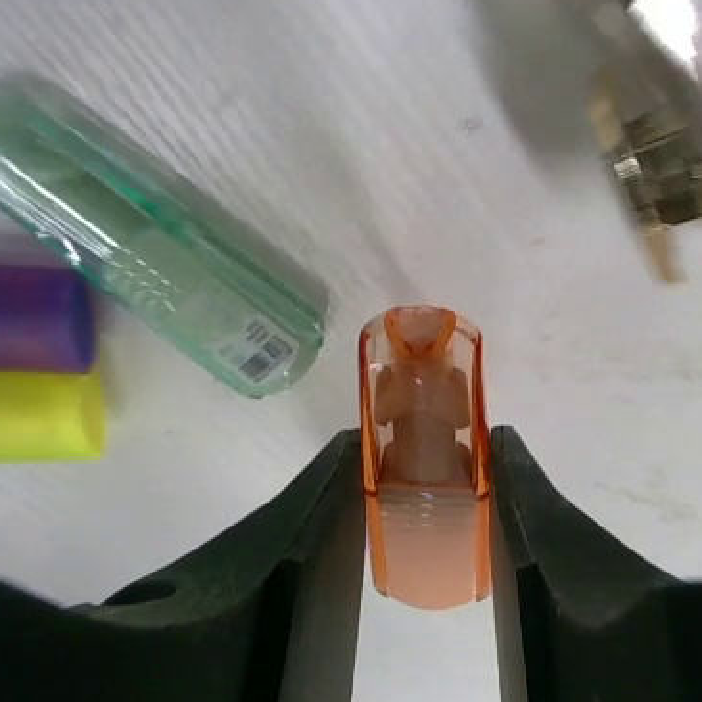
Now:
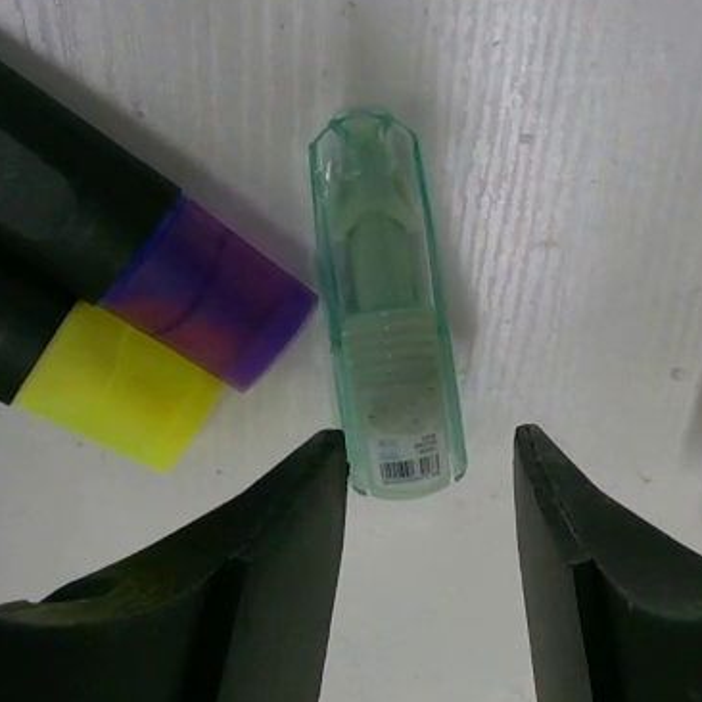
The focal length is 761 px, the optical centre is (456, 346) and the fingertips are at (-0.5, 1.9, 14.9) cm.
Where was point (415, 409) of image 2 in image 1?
[218, 311]
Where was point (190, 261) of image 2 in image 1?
out of view
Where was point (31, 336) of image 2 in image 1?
out of view
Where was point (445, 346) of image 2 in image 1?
[193, 245]
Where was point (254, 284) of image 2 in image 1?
[15, 293]
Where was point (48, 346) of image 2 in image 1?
out of view
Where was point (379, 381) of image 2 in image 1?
[174, 303]
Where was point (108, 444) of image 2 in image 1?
[37, 454]
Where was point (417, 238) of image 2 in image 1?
[99, 183]
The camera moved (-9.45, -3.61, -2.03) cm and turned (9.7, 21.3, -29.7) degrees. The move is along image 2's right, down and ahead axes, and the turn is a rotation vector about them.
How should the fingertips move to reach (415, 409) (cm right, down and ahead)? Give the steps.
In image 1: (218, 311)
Lens distortion: small
With the camera's turn undone = (218, 311) rotated by (-9.7, -21.3, 29.7) degrees = (-107, 223)
Parallax in x = -107 - 415 = -522 px
Pixels from centre = -107 - 456 = -563 px
Depth = (focal length * move right - pixels from centre * move ahead) / parallax = (761 * (-9.45) - (-563) * (-2.03)) / (-522) = (-7191.45 - 1142.89) / (-522) = -8334.34 / (-522) = 16.0 cm
Right of the camera = (x - centre x) * depth / focal length = (415 - 456) * 16.0 / 761 = -0.9 cm
Down from the camera = (y - centre y) * depth / focal length = (409 - 346) * 16.0 / 761 = 1.3 cm
Offset = (right, down, depth) - fingertips = (-0.9, 1.3, 16.0) - (-0.5, 1.9, 14.9) = (-0.4, -0.6, 1.1) cm
If I closed now, would that point be between the fingertips? maybe
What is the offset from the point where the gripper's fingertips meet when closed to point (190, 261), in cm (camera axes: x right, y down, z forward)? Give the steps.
In image 1: out of view, so can't triangulate
Depth by eye ≈ 13.5 cm
Right of the camera = (x - centre x) * depth / focal length = (190 - 456) * 13.5 / 761 = -4.7 cm
Down from the camera = (y - centre y) * depth / focal length = (261 - 346) * 13.5 / 761 = -1.5 cm
Offset = (right, down, depth) - fingertips = (-4.7, -1.5, 13.5) - (-0.5, 1.9, 14.9) = (-4.2, -3.4, -1.4) cm
If I closed now, would that point be between the fingertips? no
